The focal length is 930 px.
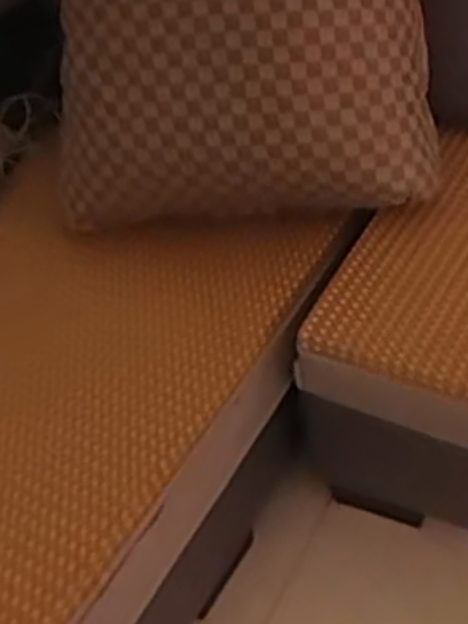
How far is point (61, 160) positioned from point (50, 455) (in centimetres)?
41.8

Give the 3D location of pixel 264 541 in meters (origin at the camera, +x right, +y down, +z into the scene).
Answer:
(0.046, 0.332, 1.395)

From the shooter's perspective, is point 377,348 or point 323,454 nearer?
point 377,348

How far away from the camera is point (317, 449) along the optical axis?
139.9 centimetres

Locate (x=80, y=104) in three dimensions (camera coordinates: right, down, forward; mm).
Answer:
(-200, -272, 1229)

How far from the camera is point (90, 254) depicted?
1342 mm

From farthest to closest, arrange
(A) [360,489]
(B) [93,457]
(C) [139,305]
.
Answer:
1. (A) [360,489]
2. (C) [139,305]
3. (B) [93,457]

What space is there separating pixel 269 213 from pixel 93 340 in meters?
0.301

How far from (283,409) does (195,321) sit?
0.174 meters

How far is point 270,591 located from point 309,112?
0.703m

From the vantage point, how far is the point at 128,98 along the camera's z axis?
1207mm

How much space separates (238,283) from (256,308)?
0.185ft

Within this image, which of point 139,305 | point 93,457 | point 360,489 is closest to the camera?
point 93,457

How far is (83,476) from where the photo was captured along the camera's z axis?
42.96 inches

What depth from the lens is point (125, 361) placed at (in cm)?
121.8

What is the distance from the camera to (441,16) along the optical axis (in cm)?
127.2

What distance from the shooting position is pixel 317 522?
4.743 feet

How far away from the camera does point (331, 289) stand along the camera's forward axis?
120.9cm

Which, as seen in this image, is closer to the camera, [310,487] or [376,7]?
[376,7]

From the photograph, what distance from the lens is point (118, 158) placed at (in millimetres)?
1264

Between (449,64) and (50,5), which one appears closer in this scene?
(449,64)

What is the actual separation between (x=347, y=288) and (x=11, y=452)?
0.451 m

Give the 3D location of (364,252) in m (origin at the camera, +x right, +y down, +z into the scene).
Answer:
(0.177, -0.080, 1.251)
